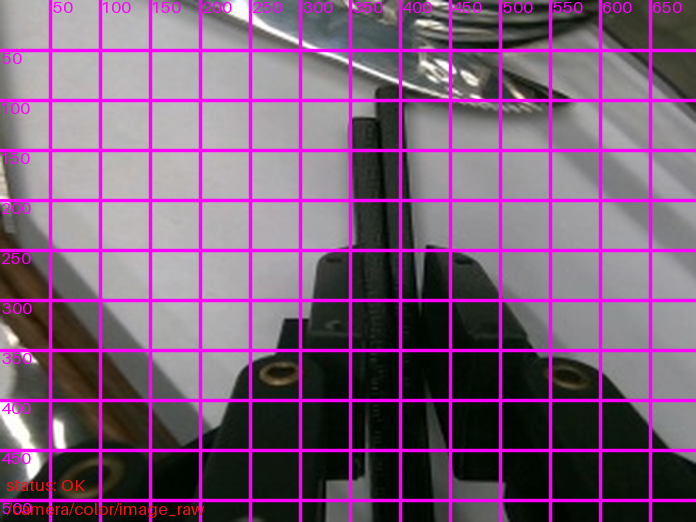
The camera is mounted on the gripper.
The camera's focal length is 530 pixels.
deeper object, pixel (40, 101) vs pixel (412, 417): pixel (40, 101)
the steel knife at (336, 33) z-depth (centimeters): 12
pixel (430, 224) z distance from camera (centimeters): 12
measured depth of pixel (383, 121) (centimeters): 12
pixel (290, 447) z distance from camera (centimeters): 6
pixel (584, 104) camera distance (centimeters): 12
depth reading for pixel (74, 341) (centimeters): 10
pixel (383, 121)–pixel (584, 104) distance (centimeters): 5
